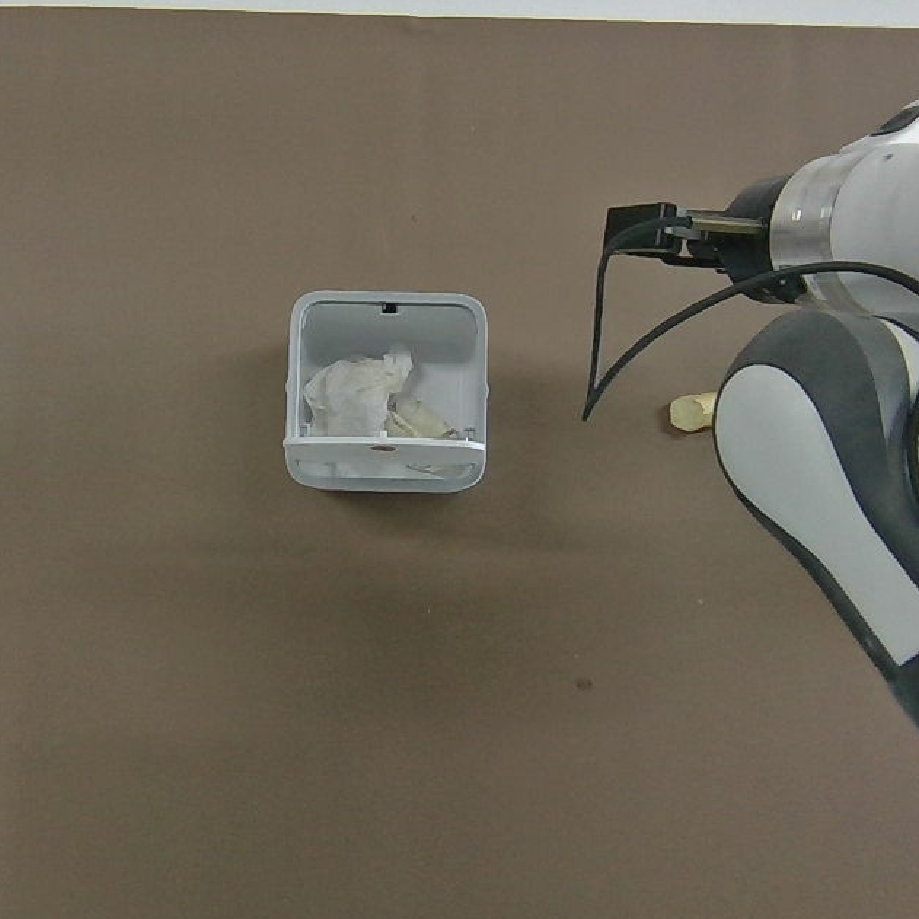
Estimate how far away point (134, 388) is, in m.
0.883
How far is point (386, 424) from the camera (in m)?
0.837
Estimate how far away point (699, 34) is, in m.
0.933
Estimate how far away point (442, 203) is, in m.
0.903
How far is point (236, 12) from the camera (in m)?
0.929
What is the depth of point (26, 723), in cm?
83.8
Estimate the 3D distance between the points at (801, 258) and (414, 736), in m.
0.521
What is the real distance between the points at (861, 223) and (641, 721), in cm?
51.0
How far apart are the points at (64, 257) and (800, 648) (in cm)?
72.9
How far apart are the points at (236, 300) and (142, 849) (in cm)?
47.1
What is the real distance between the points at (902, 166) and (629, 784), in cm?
57.1
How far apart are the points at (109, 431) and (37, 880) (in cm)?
37.4
